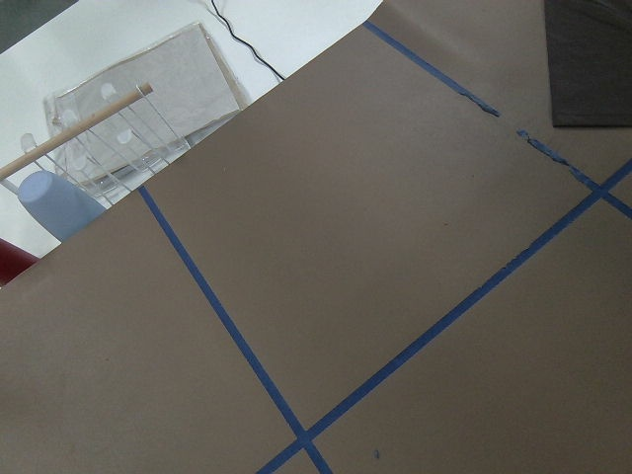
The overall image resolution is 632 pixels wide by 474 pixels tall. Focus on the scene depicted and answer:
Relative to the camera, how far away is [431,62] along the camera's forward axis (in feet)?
2.015

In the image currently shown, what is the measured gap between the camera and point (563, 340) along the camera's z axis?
1.438ft

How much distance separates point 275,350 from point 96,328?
0.756ft

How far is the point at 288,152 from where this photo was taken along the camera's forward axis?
604 millimetres

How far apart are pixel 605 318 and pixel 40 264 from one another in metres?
0.673

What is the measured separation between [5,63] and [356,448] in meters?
1.094

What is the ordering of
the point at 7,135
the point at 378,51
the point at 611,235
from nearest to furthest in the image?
1. the point at 611,235
2. the point at 378,51
3. the point at 7,135

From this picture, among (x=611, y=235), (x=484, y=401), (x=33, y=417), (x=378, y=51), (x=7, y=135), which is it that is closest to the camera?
(x=484, y=401)

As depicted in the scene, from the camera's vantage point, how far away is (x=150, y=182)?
635 mm

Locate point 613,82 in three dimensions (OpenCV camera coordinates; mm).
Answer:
(352, -186, 541)

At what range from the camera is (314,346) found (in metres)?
0.490

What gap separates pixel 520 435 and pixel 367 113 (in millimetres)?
409

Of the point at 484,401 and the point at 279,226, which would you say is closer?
the point at 484,401

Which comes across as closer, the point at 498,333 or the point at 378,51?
the point at 498,333

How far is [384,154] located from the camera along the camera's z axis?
570 mm

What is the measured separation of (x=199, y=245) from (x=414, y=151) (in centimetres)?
28.9

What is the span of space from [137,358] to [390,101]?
0.446 metres

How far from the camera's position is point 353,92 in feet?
2.044

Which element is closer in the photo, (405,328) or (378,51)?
(405,328)

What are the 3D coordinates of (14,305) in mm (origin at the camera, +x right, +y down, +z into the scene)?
(-394, 86, 597)

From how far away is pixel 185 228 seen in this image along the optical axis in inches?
23.21

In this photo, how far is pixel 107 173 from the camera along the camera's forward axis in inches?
28.76

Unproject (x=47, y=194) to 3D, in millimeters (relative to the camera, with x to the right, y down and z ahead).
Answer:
(-345, -59, 588)
